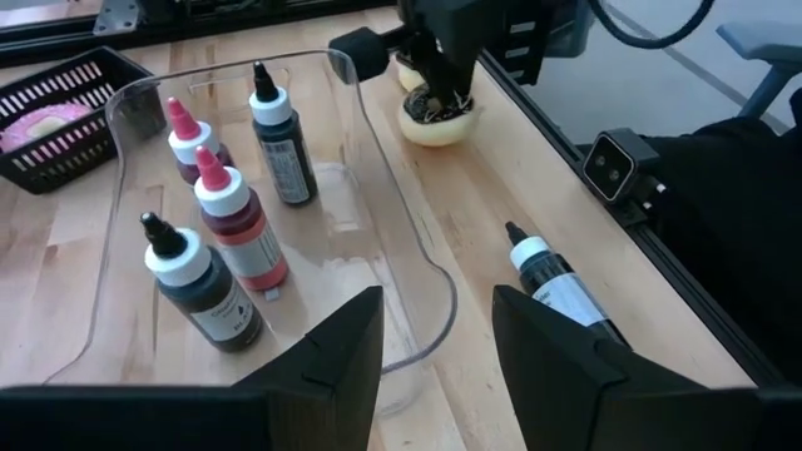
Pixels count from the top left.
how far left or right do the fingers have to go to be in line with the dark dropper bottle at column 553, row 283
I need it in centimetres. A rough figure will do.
right by 9 cm
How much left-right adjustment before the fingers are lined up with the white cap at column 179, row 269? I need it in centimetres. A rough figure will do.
left by 12 cm
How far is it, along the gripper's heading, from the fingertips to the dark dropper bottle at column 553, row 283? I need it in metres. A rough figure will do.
~0.14 m
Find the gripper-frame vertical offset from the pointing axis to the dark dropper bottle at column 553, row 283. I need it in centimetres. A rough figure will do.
down by 7 cm
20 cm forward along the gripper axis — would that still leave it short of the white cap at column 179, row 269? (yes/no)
no
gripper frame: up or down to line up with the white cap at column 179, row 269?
down
